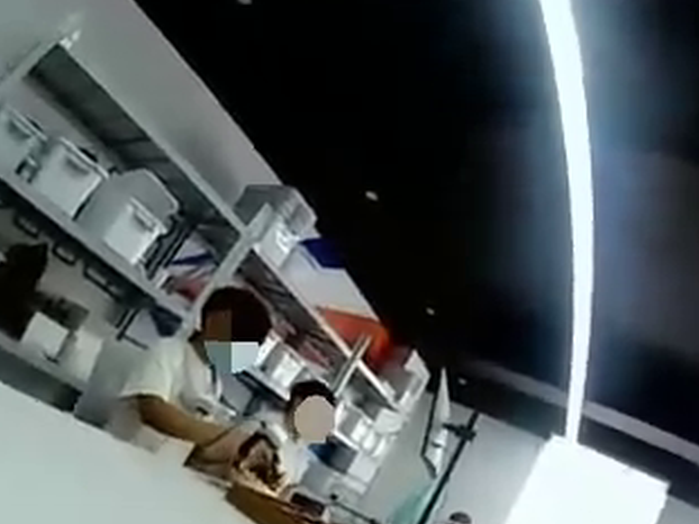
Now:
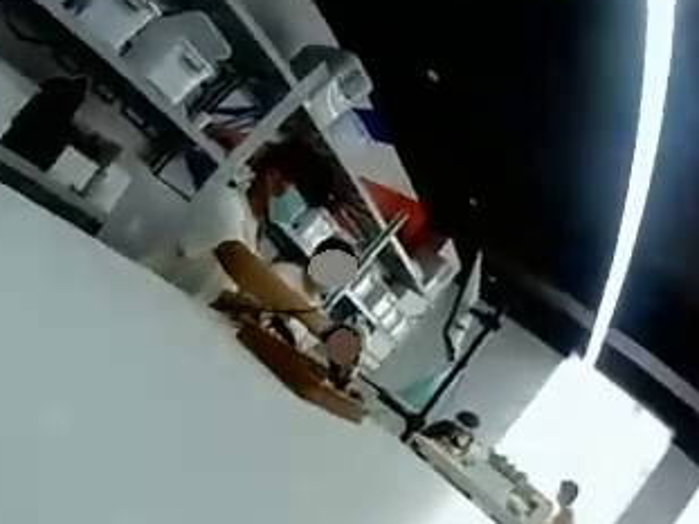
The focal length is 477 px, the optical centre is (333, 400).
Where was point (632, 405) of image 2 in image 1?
[621, 469]
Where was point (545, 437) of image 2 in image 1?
[541, 523]
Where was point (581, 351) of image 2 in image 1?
[560, 431]
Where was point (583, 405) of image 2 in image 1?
[573, 482]
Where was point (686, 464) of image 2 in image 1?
[686, 510]
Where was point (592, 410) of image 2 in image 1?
[582, 484]
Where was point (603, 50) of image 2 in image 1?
[525, 138]
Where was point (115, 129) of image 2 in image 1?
[80, 292]
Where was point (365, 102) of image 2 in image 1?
[311, 233]
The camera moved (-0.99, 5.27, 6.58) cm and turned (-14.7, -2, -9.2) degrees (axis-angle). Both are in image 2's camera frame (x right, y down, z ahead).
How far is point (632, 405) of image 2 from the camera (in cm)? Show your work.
Same point in image 1: (621, 469)
Lens distortion: too large to triangulate
Depth by eye ≈ 491.8 cm
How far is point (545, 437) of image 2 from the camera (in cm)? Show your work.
Same point in image 1: (541, 523)
Lens distortion: too large to triangulate
Depth by eye ≈ 507.6 cm
